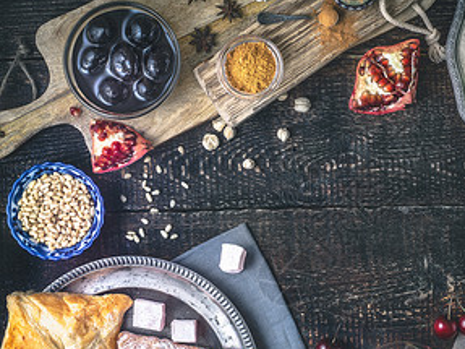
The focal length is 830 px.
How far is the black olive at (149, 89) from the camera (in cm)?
73.1
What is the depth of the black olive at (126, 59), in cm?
72.2
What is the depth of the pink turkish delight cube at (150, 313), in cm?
76.6
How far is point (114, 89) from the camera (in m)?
0.733
